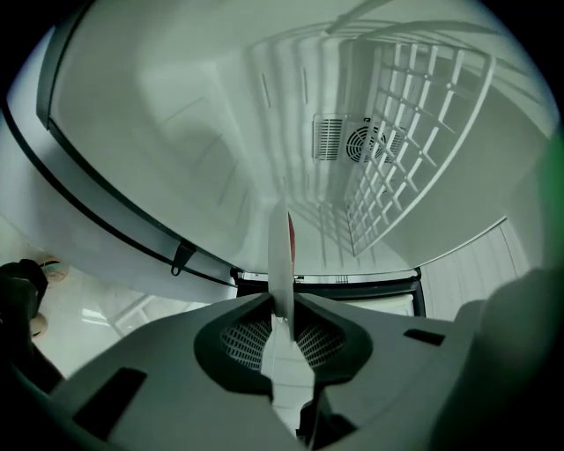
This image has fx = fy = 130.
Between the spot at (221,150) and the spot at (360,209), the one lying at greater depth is the spot at (360,209).
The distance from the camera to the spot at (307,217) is 35 cm.
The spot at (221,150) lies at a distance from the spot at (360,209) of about 28 cm.
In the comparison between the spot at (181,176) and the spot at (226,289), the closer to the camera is the spot at (181,176).
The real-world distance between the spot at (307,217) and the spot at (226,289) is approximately 28 cm.
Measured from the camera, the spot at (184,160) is 13 cm away.
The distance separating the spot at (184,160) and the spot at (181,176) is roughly 2 cm.
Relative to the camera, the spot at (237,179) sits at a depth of 24 cm.
